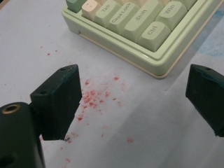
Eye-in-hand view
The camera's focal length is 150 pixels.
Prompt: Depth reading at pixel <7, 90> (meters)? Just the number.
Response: 0.21

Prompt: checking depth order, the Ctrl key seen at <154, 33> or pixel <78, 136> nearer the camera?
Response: Ctrl key seen at <154, 33>

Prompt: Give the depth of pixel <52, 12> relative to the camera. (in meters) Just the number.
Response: 0.25

